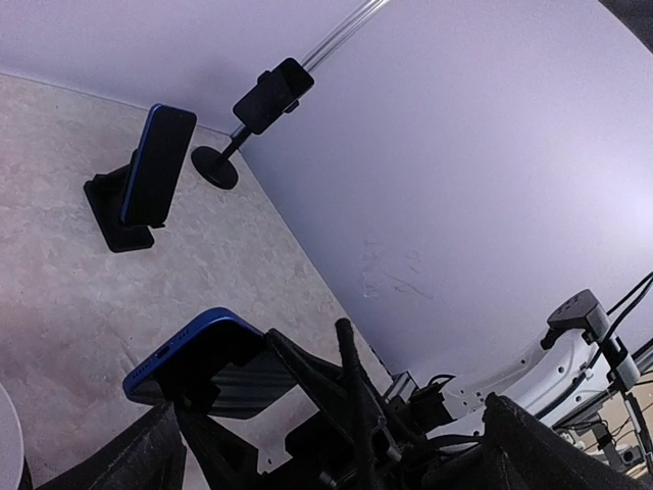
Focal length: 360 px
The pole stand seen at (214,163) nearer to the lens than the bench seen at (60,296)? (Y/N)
N

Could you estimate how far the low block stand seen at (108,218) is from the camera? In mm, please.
Roughly 396 millimeters from the viewpoint.

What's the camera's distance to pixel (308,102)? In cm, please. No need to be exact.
Approximately 87 centimeters.

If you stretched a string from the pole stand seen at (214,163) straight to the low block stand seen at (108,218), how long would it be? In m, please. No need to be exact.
About 0.32 meters, straight-line.

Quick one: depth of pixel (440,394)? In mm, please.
Close to 485 millimeters.

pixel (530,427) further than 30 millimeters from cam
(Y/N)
Y

